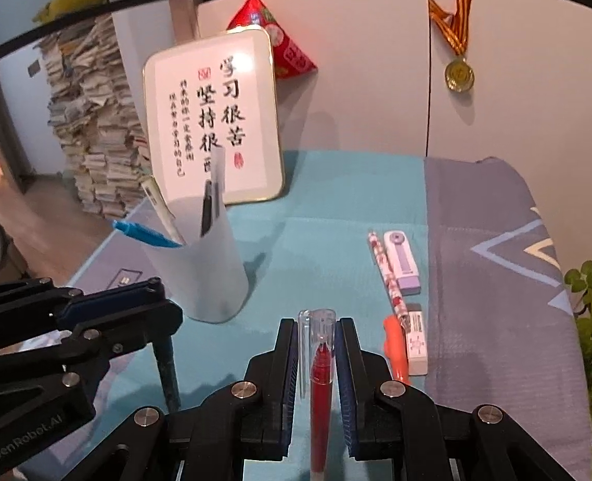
> what depth is the spot at [199, 136] at
[1] 102.6 centimetres [2] 64.3 centimetres [3] 40.3 centimetres
3
> what depth is the spot at [56, 221] at
[1] 163.4 centimetres [2] 869.7 centimetres [3] 498.1 centimetres [4] 285.3 centimetres
1
> what depth is the spot at [446, 428] at
[1] 6.3 centimetres [2] 9.6 centimetres
1
> what depth is the spot at [566, 203] at
[1] 34.5 centimetres [2] 51.7 centimetres
2
